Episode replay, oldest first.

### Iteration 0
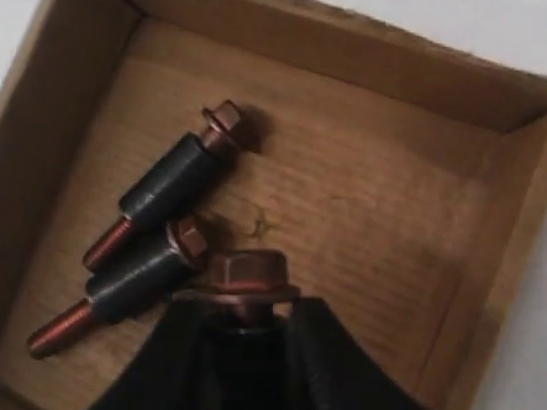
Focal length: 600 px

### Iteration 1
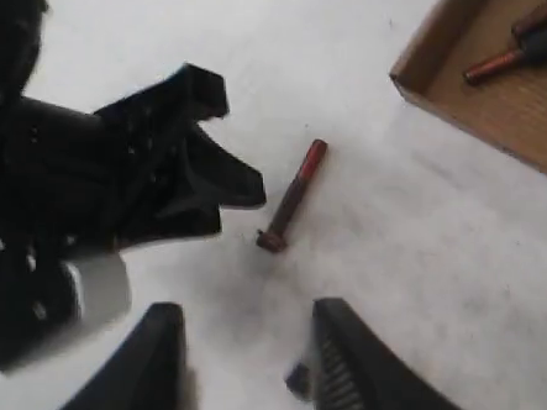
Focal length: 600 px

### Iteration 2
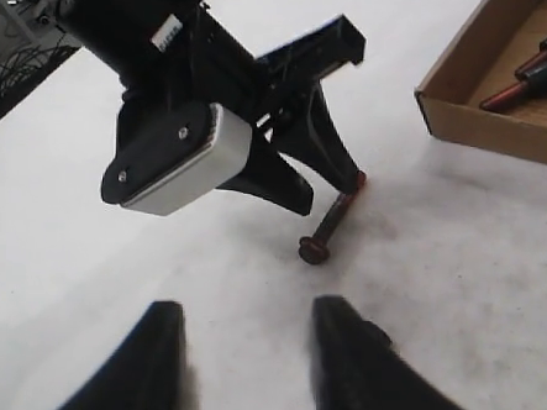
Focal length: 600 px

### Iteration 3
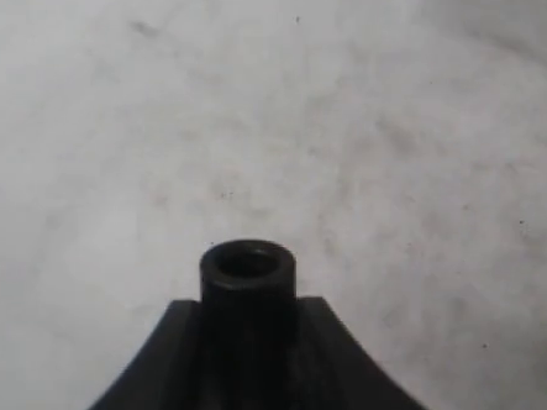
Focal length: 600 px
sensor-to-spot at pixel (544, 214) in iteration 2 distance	344 millimeters
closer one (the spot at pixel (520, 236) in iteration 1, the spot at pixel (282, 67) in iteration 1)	The spot at pixel (520, 236) in iteration 1
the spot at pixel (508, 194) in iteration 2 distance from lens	361 millimeters
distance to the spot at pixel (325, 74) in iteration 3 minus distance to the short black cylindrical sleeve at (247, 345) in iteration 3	142 millimeters
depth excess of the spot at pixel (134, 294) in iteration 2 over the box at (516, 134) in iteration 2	80 millimeters
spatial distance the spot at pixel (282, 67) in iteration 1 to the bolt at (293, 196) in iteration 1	90 millimeters
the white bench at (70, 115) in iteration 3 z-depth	276 millimeters
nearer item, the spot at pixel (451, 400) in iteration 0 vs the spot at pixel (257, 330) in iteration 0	The spot at pixel (257, 330) in iteration 0
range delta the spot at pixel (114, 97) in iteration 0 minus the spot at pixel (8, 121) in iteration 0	34 millimeters
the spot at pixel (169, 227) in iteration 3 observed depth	256 millimeters
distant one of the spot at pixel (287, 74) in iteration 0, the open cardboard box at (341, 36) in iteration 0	The spot at pixel (287, 74) in iteration 0
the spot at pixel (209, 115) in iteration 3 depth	260 millimeters
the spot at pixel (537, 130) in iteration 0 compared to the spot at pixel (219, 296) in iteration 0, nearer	The spot at pixel (219, 296) in iteration 0
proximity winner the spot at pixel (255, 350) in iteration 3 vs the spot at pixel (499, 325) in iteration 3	The spot at pixel (255, 350) in iteration 3
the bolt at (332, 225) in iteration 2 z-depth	389 millimeters
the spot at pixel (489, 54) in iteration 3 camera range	237 millimeters
